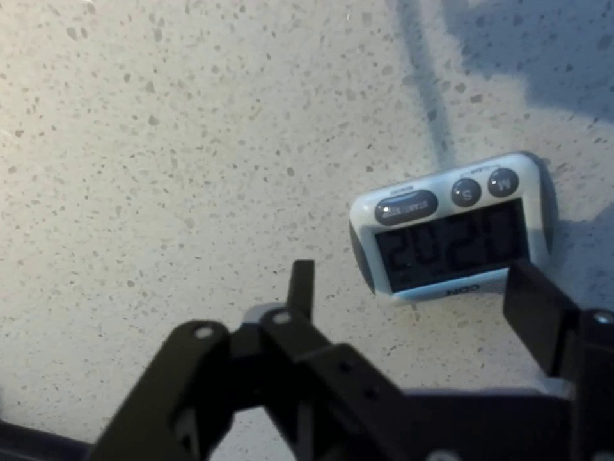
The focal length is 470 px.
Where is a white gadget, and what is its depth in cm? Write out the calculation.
Position in the image: (366, 221)
Opposite edges: (356, 259), (550, 207)
Apparent size = sqrt((550 - 356)**2 + (259 - 207)**2) = 201 px
Real size ~ 8.8 cm
Depth = focal length * real size / apparent size = 470 * 8.8 / 201 = 20.6 cm
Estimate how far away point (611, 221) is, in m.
0.216
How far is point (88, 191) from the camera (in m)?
0.223
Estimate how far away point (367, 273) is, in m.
0.220
